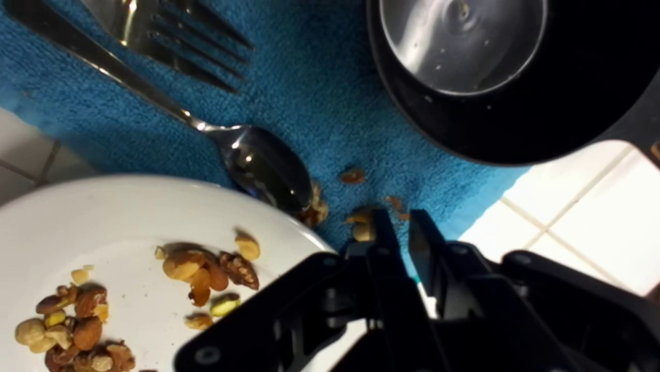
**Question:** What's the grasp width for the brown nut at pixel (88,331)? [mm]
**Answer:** ~18 millimetres

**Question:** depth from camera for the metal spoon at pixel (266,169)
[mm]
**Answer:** ~168 millimetres

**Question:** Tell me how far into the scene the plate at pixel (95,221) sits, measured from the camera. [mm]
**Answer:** ~163 millimetres

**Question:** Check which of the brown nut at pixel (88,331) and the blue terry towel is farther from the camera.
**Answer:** The brown nut

